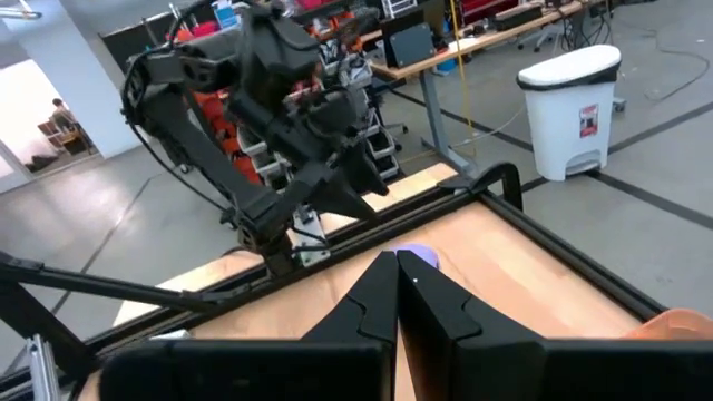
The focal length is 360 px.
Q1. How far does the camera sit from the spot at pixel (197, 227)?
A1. 114.2 in

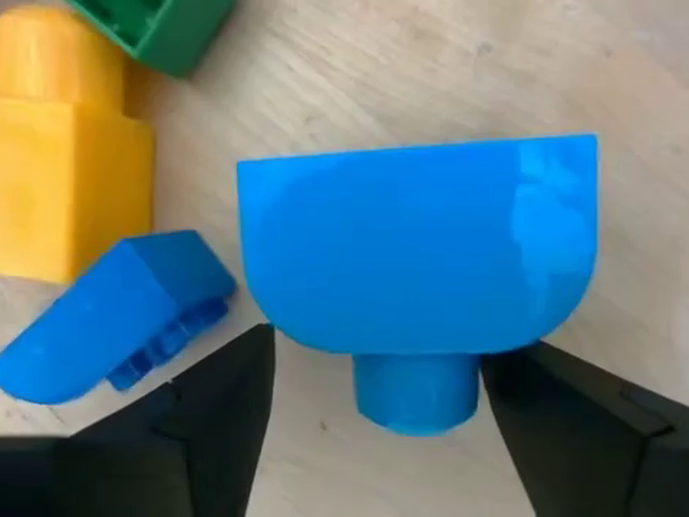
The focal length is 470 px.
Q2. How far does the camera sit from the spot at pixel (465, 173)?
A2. 2.7 in

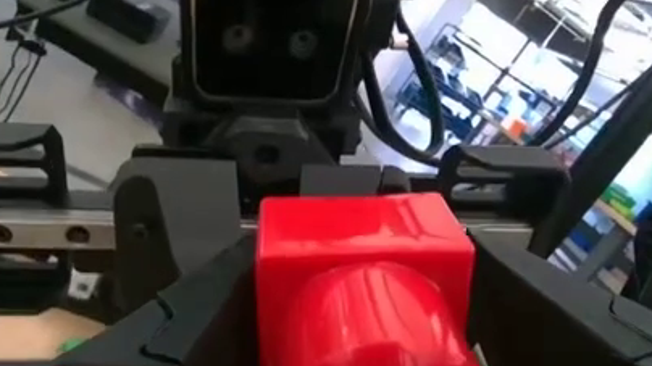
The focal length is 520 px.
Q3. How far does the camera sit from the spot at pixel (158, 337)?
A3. 2.5 in

